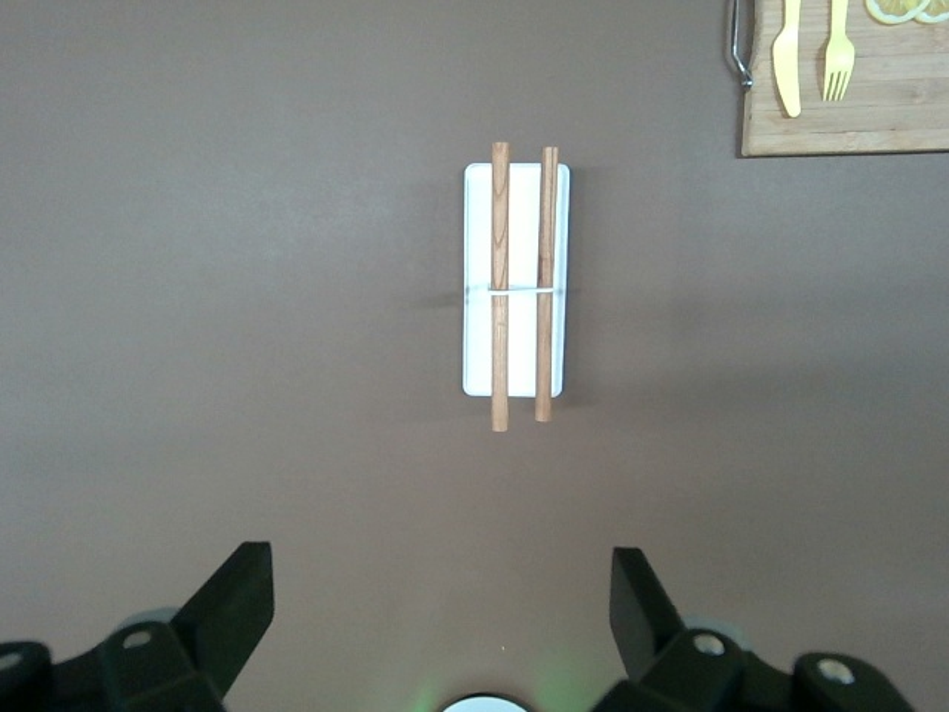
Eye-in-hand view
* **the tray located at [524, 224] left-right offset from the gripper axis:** right 52 mm
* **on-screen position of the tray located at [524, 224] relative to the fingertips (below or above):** above
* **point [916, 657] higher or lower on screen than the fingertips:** lower
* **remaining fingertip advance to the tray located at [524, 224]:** 396 mm
